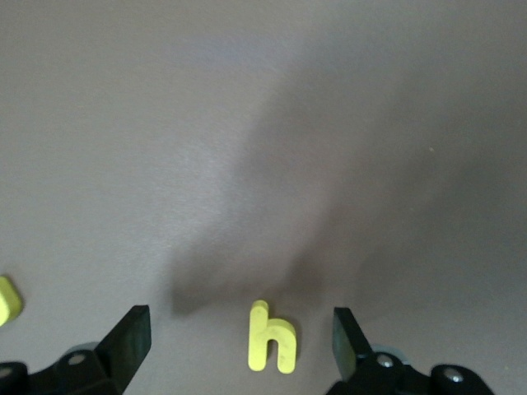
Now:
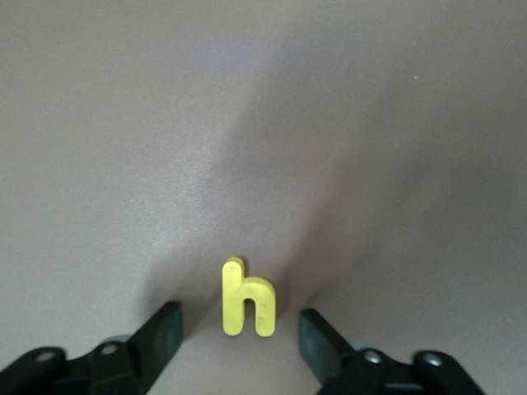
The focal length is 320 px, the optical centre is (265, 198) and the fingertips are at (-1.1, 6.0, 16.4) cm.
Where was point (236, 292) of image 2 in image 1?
[261, 333]
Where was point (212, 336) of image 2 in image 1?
[237, 369]
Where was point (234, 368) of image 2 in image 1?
out of view
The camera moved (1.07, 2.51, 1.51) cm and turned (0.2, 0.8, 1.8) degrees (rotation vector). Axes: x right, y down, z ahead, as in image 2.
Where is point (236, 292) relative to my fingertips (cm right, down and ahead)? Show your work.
In image 1: (261, 333)
Lens distortion: small
With the camera's turn undone = (261, 333) rotated by (-0.2, -0.8, -1.8) degrees = (261, 334)
Parallax in y = 334 - 292 = 42 px
Pixels from centre = 334 - 198 = 136 px
Depth = (focal length · move down - pixels from centre · move ahead) / parallax = (320 · 2.51 - 136 · 1.51) / 42 = (803.2 - 205.36) / 42 = 597.84 / 42 = 14.2 cm
Right of the camera = (x - centre x) · depth / focal length = (236 - 265) · 14.2 / 320 = -1.3 cm
Down from the camera = (y - centre y) · depth / focal length = (292 - 198) · 14.2 / 320 = 4.2 cm
From the fingertips = (right, down, depth) - fingertips = (-1.3, 4.2, 14.2) - (-1.1, 6.0, 16.4) = (-0.2, -1.8, -2.2) cm
Between the fingers? no
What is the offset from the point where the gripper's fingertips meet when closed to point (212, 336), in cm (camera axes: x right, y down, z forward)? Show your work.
In image 1: (237, 369)
Lens distortion: small
With the camera's turn undone = (237, 369) rotated by (-0.2, -0.8, -1.8) degrees = (238, 372)
Parallax in y = 372 - 336 = 36 px
Pixels from centre = 372 - 198 = 174 px
Depth = (focal length · move down - pixels from centre · move ahead) / parallax = (320 · 2.51 - 174 · 1.51) / 36 = (803.2 - 262.74) / 36 = 540.46 / 36 = 15.0 cm
Right of the camera = (x - centre x) · depth / focal length = (212 - 265) · 15.0 / 320 = -2.5 cm
Down from the camera = (y - centre y) · depth / focal length = (336 - 198) · 15.0 / 320 = 6.5 cm
From the fingertips = (right, down, depth) - fingertips = (-2.5, 6.5, 15.0) - (-1.1, 6.0, 16.4) = (-1.4, 0.5, -1.4) cm
Between the fingers? yes
